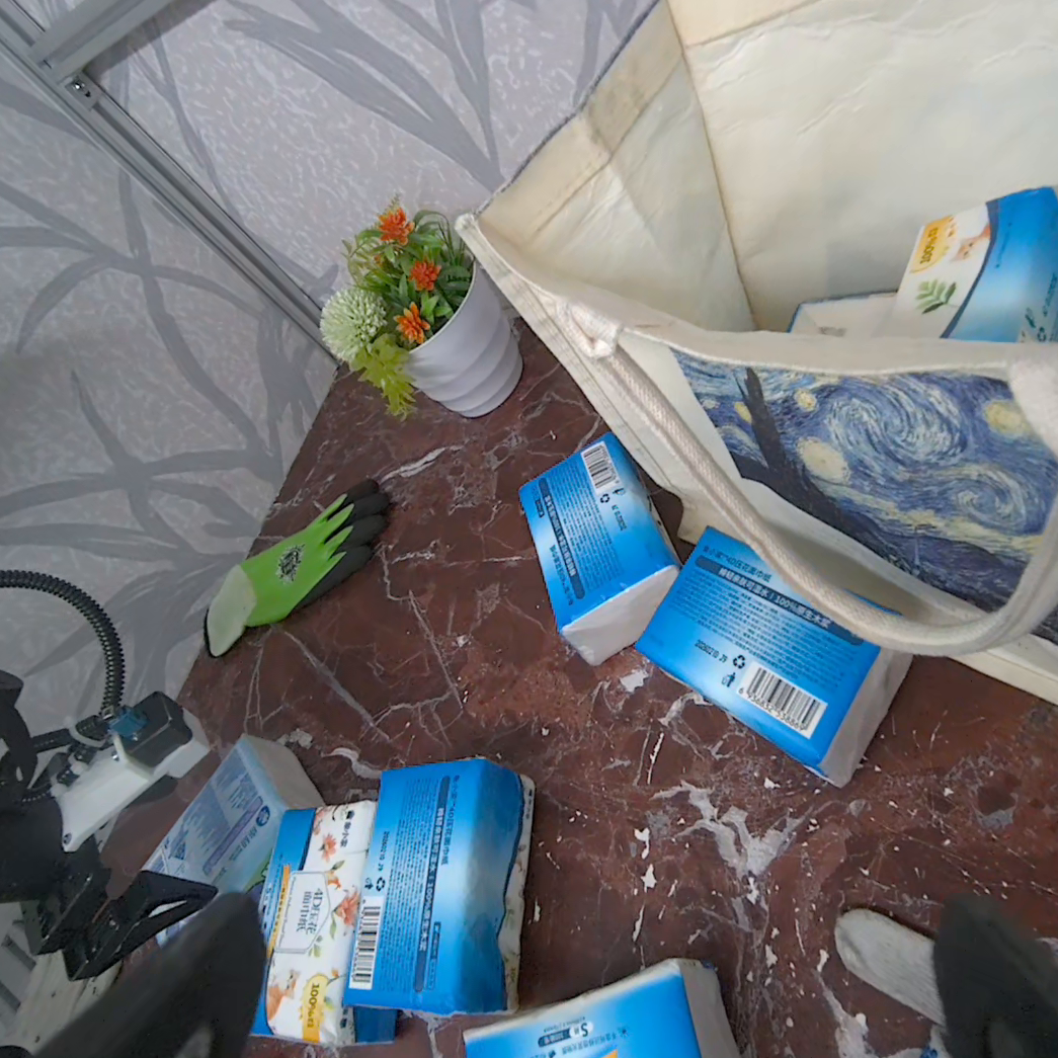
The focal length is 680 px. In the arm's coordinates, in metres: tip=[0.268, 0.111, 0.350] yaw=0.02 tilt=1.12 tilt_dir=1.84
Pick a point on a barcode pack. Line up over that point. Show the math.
Barcode pack: pixel (605, 551)
Spot straight below the gripper: (904, 998)
Error right in the image ≈ -0.129 m
Error up in the image ≈ 0.243 m
Image right, in the arm's axes = (cos(yaw), sin(yaw)) = (cos(0.02), sin(0.02)) = (1.000, 0.020)
Image up, in the arm's axes = (-sin(yaw), cos(yaw)) = (-0.020, 1.000)
Move = error right × image right + error up × image up = -0.129 × (1.000, 0.020) + 0.243 × (-0.020, 1.000) = (-0.134, 0.240) m
New position = tip + move = (0.268, 0.111) + (-0.134, 0.240) = (0.134, 0.351) m
Distance to move = √((-0.134)² + 0.240²) = 0.275 m
Lined up to begin with (within 0.02 m)? 0.275 ≥ 0.02, so no
